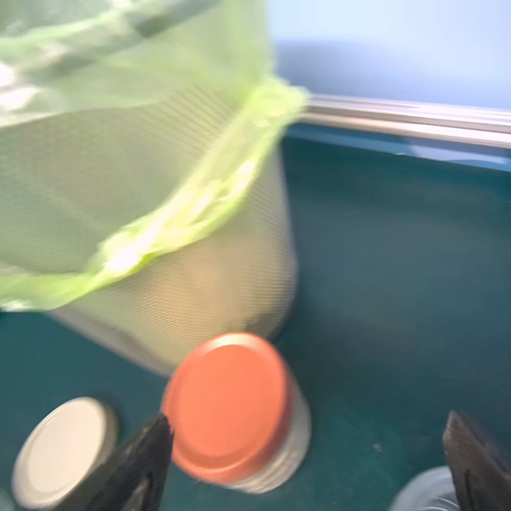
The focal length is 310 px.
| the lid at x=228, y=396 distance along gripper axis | 3.0 inches |
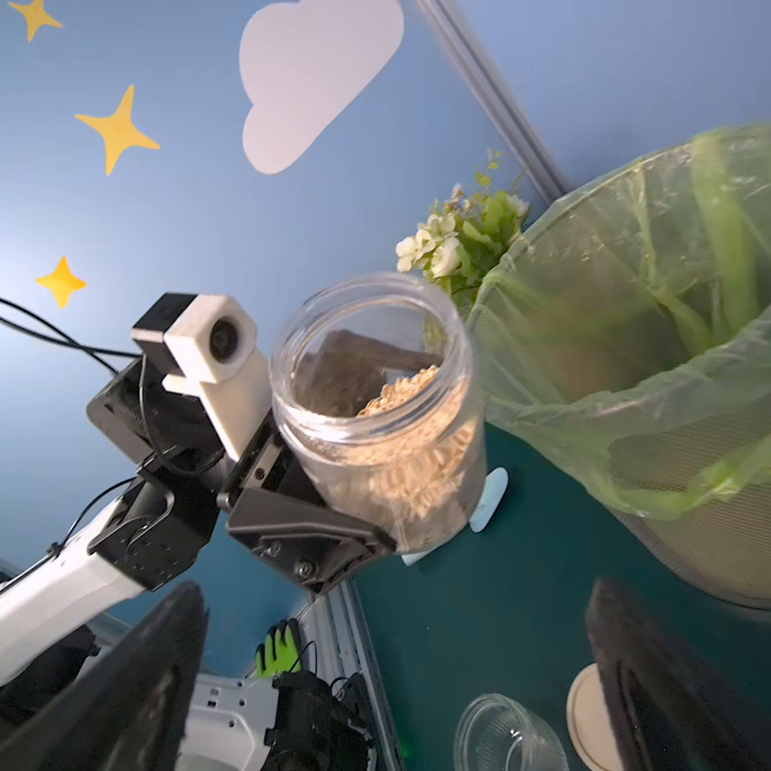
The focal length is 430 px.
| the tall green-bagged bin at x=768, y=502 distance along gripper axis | 5.9 inches |
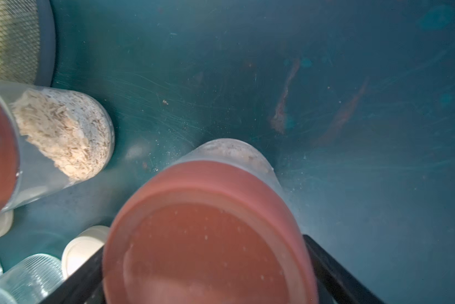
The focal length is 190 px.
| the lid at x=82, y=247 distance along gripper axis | 2.5 inches |
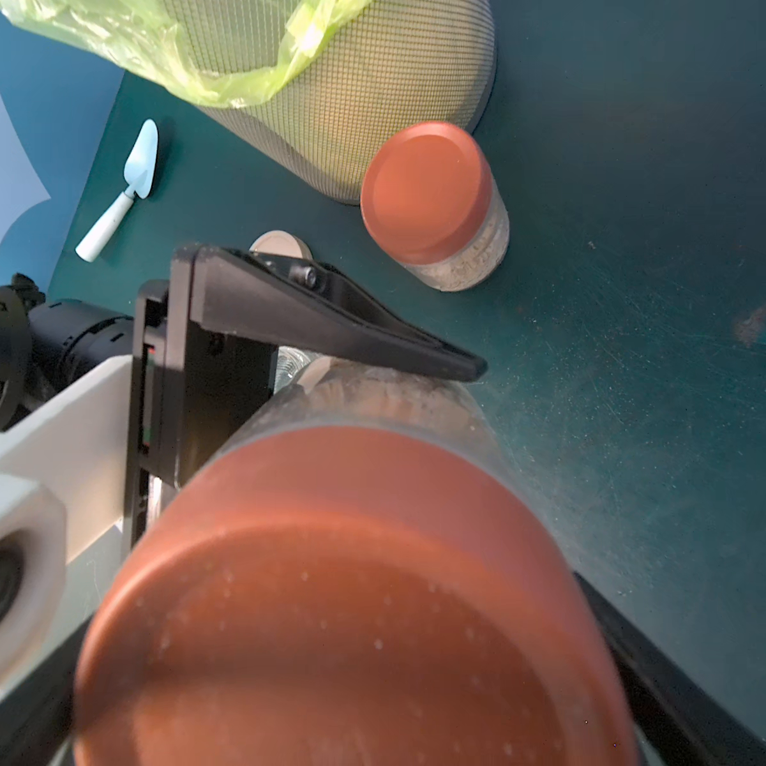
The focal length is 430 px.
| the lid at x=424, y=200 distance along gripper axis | 8.5 inches |
